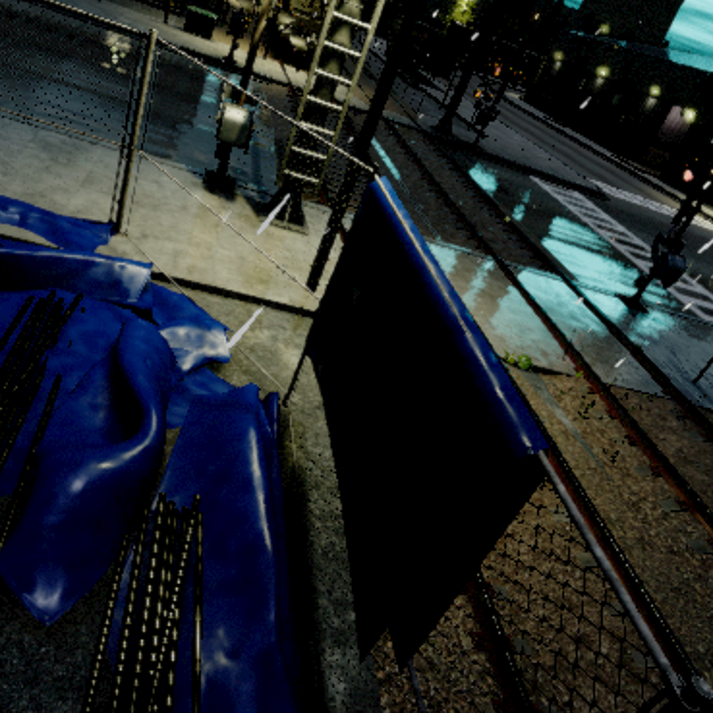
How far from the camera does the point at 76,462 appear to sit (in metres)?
5.15

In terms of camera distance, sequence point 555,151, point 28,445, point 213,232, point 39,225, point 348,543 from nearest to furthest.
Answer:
1. point 348,543
2. point 28,445
3. point 39,225
4. point 213,232
5. point 555,151

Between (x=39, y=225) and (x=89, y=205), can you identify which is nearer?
(x=39, y=225)

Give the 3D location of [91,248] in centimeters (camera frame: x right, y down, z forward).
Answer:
(-390, -159, 889)

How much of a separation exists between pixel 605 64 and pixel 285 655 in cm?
6750

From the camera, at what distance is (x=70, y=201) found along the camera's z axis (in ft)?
33.3

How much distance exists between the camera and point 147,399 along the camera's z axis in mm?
6058

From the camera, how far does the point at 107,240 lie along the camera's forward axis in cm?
941

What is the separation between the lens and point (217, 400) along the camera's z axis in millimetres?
7137

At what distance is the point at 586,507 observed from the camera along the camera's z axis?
7980 millimetres

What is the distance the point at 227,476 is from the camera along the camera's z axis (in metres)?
6.08

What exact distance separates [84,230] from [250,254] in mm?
2834

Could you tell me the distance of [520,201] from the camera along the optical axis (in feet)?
81.3

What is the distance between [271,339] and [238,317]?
0.64 metres

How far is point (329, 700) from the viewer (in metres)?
4.92

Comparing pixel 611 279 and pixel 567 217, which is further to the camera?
pixel 567 217

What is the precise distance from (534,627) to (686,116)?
2195 inches

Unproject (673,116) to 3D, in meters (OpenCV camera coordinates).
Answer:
(25.32, -19.22, 50.87)

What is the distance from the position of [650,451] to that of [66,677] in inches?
347

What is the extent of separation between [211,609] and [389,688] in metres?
1.60

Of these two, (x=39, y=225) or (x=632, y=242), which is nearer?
(x=39, y=225)

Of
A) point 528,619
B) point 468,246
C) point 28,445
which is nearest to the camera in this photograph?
point 28,445

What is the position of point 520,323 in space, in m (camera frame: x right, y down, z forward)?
(3.36, -0.67, 12.92)
